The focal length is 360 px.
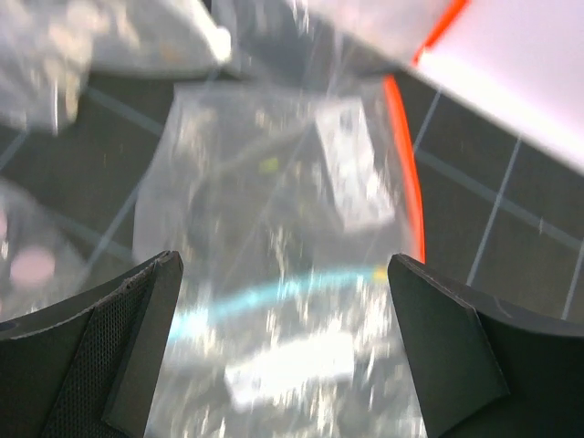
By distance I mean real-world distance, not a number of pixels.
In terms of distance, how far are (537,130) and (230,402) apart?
41.4 cm

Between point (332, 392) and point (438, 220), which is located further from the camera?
point (438, 220)

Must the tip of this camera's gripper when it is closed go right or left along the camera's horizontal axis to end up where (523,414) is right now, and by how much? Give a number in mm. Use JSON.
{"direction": "right", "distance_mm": 48}

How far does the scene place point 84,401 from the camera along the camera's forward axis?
0.259 feet

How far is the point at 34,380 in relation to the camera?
0.06 meters

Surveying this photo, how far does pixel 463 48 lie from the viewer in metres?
0.35

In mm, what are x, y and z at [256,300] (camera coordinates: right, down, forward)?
(-31, 68, 305)

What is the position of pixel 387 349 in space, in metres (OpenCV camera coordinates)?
(0.084, 0.115, 0.318)

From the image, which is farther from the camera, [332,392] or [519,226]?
[519,226]

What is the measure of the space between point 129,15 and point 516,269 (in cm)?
42.4

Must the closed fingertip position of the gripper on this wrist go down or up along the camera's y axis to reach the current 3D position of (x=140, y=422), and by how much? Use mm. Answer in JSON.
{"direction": "down", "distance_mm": 43}

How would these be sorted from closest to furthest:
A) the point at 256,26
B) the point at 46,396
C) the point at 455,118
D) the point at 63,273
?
the point at 46,396 < the point at 63,273 < the point at 256,26 < the point at 455,118

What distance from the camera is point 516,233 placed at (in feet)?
1.20

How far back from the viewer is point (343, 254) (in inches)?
12.81

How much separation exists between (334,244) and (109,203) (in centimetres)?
19.5

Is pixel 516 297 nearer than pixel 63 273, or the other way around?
pixel 63 273

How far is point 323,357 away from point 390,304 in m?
0.08

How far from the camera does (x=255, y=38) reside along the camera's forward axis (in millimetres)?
325

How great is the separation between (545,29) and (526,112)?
9.6cm

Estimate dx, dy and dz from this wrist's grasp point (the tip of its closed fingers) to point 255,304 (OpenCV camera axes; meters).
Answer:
(-0.029, 0.052, 0.155)

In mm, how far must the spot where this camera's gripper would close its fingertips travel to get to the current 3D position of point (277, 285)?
166

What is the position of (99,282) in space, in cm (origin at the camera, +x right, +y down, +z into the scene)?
(-15.5, 4.9, 28.5)

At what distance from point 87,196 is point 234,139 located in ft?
0.43

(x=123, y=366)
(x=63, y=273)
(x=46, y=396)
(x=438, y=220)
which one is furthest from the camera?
(x=438, y=220)

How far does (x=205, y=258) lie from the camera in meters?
0.29

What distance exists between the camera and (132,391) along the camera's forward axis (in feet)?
0.34

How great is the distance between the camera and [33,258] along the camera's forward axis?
25.4 centimetres
